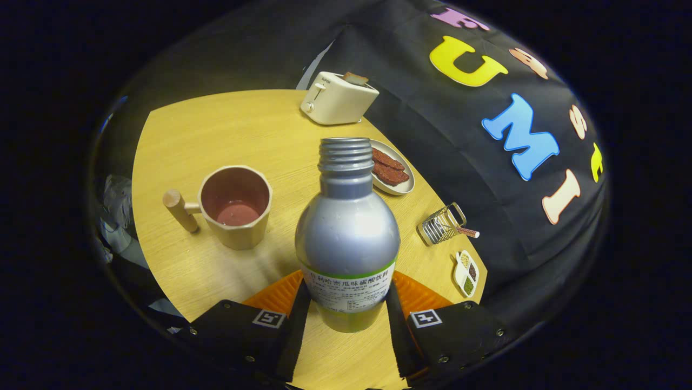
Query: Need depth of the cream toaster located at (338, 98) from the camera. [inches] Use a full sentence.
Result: The range from the camera to the cream toaster located at (338, 98) is 16.2 inches.
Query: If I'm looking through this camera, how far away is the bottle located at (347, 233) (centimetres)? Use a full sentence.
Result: Relative to the camera, the bottle located at (347, 233) sits at a depth of 7.8 centimetres.
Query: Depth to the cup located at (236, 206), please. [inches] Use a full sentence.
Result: Relative to the camera, the cup located at (236, 206) sits at a depth of 9.1 inches.
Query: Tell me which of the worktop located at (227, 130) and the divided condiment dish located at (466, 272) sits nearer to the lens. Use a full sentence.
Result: Looking at the worktop located at (227, 130) and the divided condiment dish located at (466, 272), the camera sits closer to the worktop.
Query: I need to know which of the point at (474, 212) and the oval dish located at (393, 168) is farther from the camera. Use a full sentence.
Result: Measured from the camera, the farther of the point at (474, 212) and the oval dish located at (393, 168) is the point at (474, 212).
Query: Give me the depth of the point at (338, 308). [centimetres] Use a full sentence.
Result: In camera coordinates, the point at (338, 308) has a depth of 9.8 centimetres.
